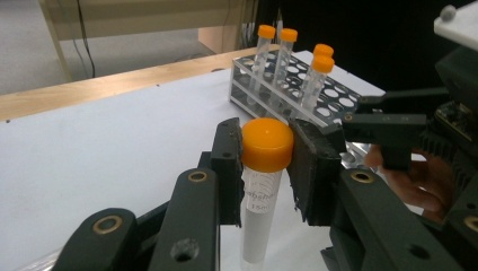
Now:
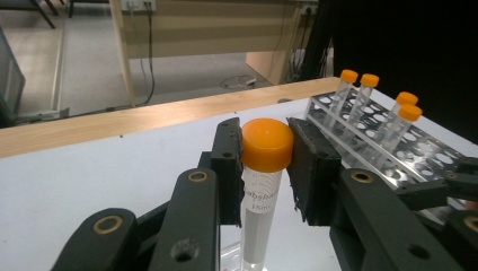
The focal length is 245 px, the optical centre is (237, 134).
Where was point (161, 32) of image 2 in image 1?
[93, 8]
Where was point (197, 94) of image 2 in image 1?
hidden
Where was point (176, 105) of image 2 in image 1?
[91, 83]
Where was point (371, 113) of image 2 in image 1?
[296, 72]
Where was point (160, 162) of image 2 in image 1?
[57, 147]
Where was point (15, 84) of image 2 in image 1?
out of view
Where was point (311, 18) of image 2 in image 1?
out of view
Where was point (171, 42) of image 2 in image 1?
[108, 19]
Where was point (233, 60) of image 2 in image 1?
[185, 38]
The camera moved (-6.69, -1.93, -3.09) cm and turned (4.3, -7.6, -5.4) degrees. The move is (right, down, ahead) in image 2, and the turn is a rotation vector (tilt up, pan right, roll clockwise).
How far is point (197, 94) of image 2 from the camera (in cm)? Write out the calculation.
Same point in image 1: hidden, so can't triangulate
Depth ≈ 184.4 cm
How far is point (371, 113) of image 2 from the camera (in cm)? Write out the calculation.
Same point in image 1: (296, 72)
Lens distortion: small
Without the rotation = (296, 72) rotated by (-4.3, 7.6, 5.4) degrees = (335, 96)
Disparity in x = 335 − 371 = -36 px
Pixels from centre = 335 − 237 = 98 px
Depth = (focal length × move right − pixels from centre × move ahead) ÷ disparity = (245 × (-6.69) − 98 × (-3.09)) ÷ (-36) = (-1639.05 − (-302.82)) ÷ (-36) = -1336.23 ÷ (-36) = 37.1 cm
